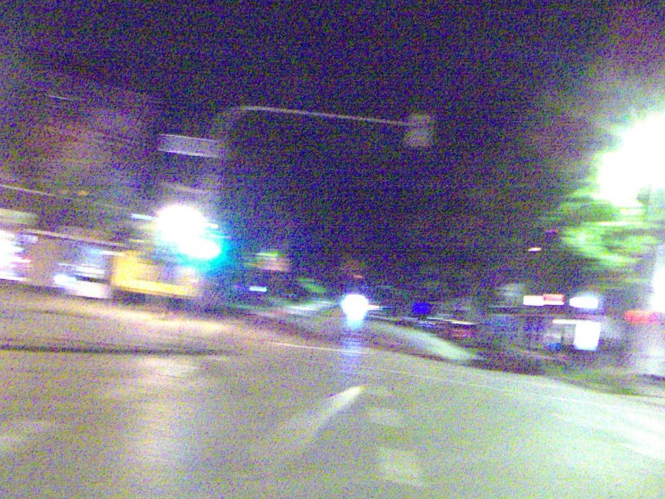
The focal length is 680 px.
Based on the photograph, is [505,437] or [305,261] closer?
[505,437]

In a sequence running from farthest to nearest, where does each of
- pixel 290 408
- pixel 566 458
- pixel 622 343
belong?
1. pixel 622 343
2. pixel 290 408
3. pixel 566 458

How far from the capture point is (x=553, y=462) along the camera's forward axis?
7.92 metres

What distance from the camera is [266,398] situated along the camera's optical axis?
10.3 m

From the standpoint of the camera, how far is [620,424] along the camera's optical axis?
44.0ft

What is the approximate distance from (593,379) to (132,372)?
17.8 metres

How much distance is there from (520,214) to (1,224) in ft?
80.4

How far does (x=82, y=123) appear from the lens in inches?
1451

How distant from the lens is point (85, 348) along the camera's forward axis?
12.8m

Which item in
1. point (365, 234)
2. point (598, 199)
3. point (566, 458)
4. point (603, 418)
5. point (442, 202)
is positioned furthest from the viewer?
point (365, 234)

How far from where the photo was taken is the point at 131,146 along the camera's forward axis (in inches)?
1481

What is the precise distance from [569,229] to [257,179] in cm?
2415

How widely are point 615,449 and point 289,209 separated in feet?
120

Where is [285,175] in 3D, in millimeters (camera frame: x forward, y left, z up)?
(44868, 2812, 4455)

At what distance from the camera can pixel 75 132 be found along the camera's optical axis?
36755 mm

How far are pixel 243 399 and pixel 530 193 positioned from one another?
60.6 ft

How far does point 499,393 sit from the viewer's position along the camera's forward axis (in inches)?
643

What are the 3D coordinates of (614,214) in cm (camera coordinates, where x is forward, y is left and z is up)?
(2360, -1019, 129)

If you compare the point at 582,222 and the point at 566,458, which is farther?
the point at 582,222

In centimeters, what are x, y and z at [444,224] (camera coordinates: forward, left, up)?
(4111, -688, 150)

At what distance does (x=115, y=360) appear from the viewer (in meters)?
12.6

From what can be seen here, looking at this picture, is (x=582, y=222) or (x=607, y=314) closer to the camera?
(x=582, y=222)

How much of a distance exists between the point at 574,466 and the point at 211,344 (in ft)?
41.8
